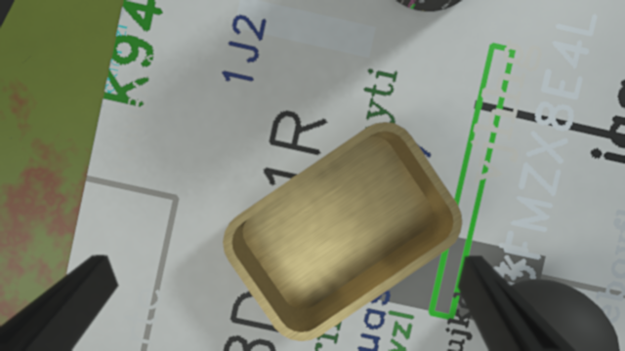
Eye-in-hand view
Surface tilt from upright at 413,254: 1 deg
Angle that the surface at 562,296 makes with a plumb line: 26 deg
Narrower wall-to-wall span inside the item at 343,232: 2.6 inches
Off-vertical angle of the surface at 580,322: 53 deg
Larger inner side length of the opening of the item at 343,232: 4.1 inches
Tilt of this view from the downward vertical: 1 deg
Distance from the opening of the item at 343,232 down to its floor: 1.1 inches
